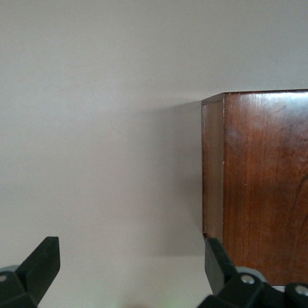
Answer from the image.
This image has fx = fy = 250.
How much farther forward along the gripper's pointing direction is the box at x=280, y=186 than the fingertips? Approx. 24.8 cm.
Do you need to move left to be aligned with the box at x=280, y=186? Nope.
